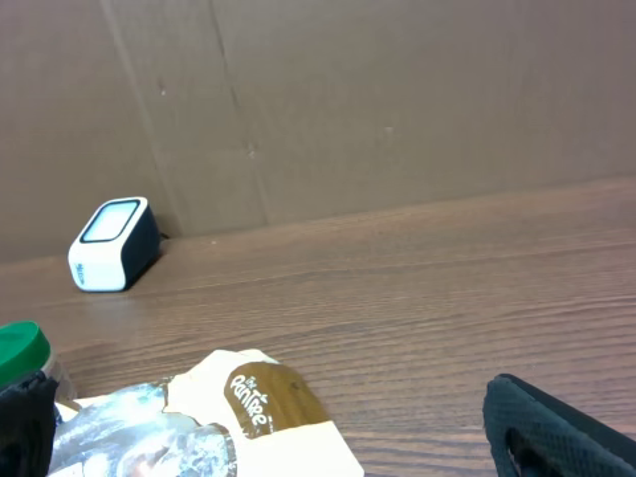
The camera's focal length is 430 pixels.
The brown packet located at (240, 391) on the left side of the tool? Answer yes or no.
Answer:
Yes
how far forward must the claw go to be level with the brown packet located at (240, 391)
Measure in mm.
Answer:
163 mm
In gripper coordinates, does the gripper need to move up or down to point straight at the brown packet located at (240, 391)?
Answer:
Down
